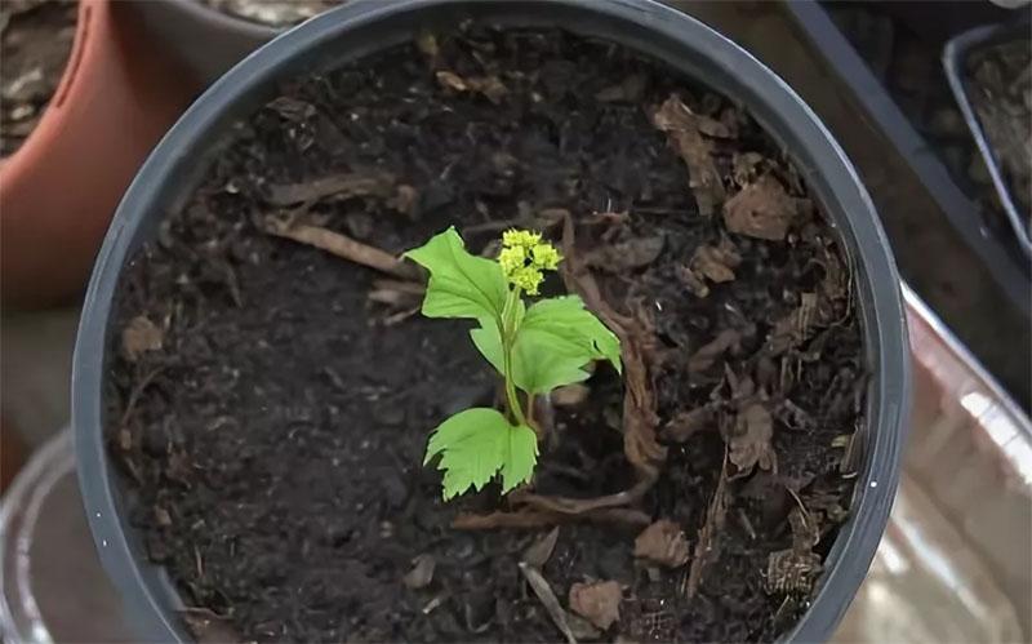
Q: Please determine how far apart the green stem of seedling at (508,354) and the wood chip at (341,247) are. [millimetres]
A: That's roughly 55 mm.
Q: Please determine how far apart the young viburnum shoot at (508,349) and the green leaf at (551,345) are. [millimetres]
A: That's roughly 7 mm.
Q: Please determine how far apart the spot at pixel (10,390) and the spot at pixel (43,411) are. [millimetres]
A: That's roughly 9 mm.
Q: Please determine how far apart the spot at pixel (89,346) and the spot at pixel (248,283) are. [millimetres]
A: That's roughly 37 mm.
